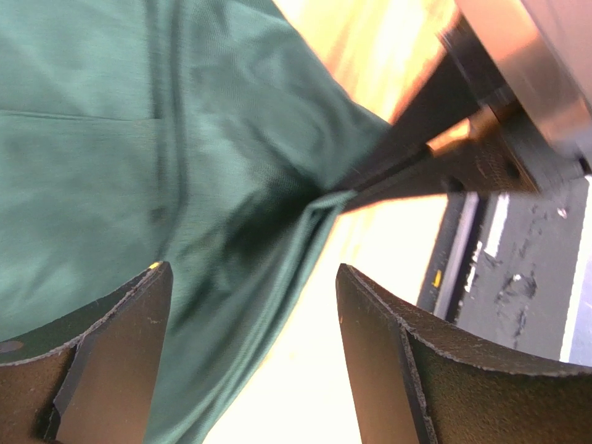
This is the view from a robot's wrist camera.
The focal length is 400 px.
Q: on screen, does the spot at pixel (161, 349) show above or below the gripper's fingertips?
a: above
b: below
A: b: below
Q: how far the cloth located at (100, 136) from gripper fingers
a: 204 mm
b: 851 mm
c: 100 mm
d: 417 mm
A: c: 100 mm
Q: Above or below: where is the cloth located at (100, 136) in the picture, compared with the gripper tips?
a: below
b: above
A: b: above
